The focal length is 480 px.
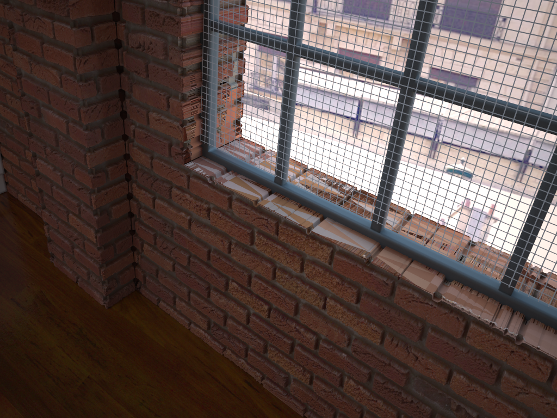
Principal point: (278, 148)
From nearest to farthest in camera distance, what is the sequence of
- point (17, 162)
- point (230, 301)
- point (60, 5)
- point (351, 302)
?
point (351, 302) → point (60, 5) → point (230, 301) → point (17, 162)

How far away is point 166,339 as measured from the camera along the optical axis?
171cm

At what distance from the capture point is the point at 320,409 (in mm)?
1431

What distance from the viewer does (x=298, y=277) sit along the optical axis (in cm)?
131

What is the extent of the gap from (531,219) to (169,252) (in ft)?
3.79

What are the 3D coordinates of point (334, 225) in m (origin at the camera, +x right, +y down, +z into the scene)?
(0.15, 0.20, 1.23)

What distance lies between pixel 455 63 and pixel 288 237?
140 inches

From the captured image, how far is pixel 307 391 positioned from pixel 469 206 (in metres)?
3.78

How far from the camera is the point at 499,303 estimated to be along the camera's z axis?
40.9 inches

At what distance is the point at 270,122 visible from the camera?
216 inches

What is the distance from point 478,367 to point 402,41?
377cm

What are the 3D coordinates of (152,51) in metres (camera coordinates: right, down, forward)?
(-0.35, -0.27, 1.35)

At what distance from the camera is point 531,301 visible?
40.0 inches

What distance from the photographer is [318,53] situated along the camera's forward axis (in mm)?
1116

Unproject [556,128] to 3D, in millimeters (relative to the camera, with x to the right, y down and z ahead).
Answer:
(501, -37, 861)

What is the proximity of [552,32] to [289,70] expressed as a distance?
353cm

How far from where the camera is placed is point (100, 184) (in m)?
1.57

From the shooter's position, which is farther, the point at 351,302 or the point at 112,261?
the point at 112,261

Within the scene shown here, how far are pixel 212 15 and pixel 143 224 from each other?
2.72 ft

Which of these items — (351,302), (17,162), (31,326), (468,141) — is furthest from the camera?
(468,141)

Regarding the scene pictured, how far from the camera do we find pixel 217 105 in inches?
57.8

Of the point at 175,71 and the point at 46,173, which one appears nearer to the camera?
the point at 175,71

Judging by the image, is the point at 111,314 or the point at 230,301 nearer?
the point at 230,301
